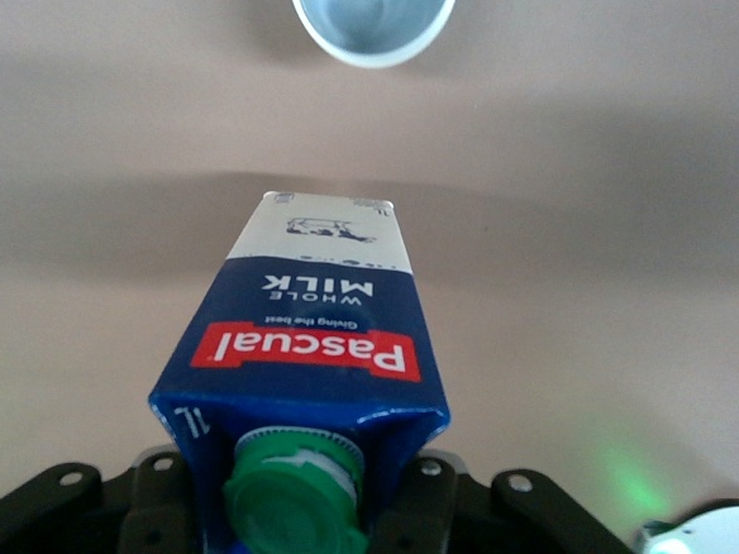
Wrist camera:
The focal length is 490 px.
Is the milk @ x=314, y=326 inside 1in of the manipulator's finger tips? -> no
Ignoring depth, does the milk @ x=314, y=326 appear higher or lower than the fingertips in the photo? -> higher
